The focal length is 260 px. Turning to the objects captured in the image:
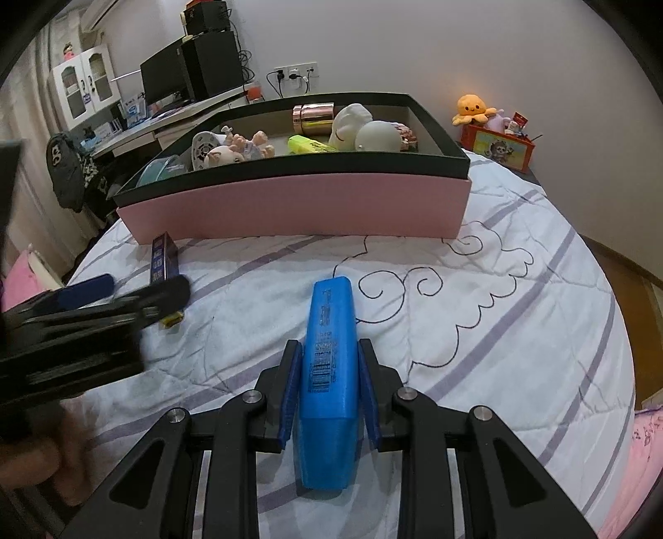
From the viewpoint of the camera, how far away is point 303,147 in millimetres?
238

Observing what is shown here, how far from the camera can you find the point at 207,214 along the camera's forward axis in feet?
0.55

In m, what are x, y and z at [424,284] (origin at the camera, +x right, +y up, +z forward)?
(0.055, 0.000, 0.138)

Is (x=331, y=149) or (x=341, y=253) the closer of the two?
(x=341, y=253)

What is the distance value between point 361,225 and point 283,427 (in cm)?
13.0

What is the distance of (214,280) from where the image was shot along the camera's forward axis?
0.16 meters

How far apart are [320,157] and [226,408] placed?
12.8cm

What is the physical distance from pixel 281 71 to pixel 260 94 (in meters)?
0.18

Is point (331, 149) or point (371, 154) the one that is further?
point (331, 149)

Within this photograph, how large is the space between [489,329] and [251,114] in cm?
37.8

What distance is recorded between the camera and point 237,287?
0.15 meters

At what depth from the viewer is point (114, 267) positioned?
0.592ft

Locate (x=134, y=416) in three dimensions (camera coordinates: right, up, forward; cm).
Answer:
(-10.8, -7.4, 9.8)

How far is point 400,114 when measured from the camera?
0.900 ft

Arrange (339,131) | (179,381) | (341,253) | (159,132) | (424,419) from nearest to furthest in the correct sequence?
(424,419) → (179,381) → (341,253) → (339,131) → (159,132)

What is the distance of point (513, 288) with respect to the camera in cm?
12.7

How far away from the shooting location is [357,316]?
13.0cm
